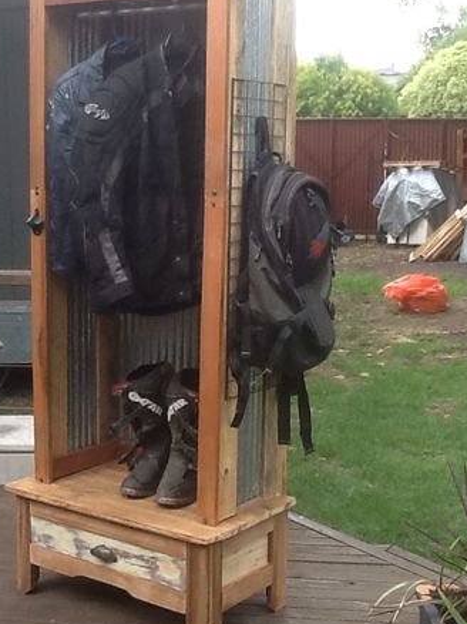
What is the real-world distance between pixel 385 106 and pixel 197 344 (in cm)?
2461

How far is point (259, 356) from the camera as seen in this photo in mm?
2551

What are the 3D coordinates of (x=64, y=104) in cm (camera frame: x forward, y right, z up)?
(274, -48, 59)

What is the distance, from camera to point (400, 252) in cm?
1301

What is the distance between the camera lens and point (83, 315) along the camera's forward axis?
317 centimetres

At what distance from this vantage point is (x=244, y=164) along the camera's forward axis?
261 cm

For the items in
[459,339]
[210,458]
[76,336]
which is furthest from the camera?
[459,339]

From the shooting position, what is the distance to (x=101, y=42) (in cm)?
306

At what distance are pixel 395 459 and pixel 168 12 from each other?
8.41 ft

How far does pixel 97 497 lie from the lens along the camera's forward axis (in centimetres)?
295

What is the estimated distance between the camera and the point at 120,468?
10.7 feet

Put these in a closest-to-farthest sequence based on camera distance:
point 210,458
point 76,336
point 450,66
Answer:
1. point 210,458
2. point 76,336
3. point 450,66

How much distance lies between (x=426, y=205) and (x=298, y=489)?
9.58 m

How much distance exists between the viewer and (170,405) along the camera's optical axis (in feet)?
9.59

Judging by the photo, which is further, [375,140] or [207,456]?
[375,140]

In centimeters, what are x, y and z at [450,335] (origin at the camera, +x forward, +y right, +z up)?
(743, 164, -18)

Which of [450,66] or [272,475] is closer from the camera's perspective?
[272,475]

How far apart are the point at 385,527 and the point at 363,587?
0.76 metres

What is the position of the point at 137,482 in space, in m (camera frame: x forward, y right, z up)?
(2.95, -0.29, -0.51)

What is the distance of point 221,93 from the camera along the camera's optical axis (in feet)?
8.16

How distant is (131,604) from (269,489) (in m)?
0.55

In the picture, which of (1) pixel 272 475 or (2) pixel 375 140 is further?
(2) pixel 375 140

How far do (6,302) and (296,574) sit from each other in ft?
11.0
